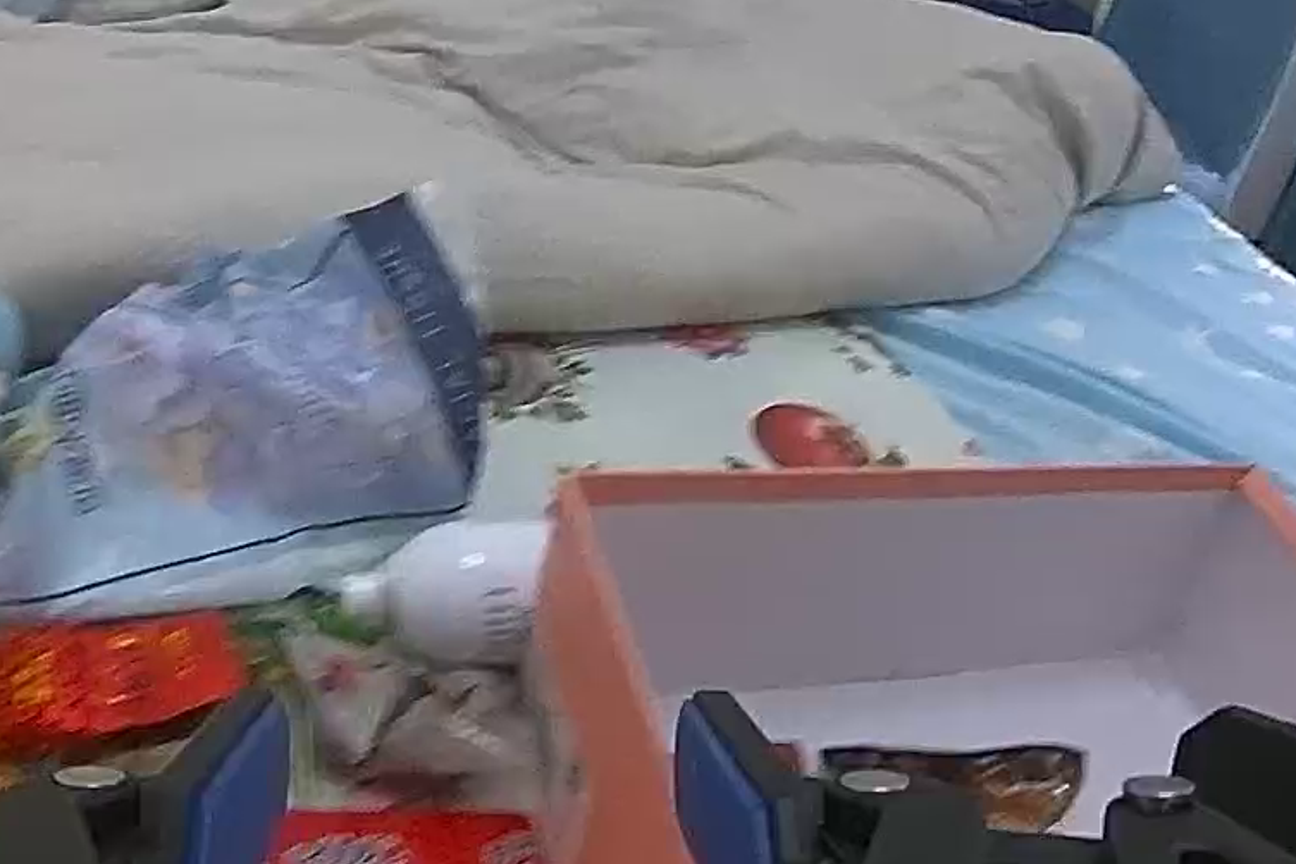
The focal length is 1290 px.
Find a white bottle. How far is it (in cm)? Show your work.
Pixel: (453, 592)
Endpoints: (444, 525), (444, 663)
Apparent span = 663 - 525 = 138 px
Physical span: about 5.4 cm
Depth = focal length * physical span / apparent span = 1290 * 5.4 / 138 = 50.5 cm
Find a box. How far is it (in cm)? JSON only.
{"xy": [1093, 610], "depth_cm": 54.9}
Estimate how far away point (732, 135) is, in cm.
85.4
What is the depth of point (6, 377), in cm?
54.3
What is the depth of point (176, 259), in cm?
60.9
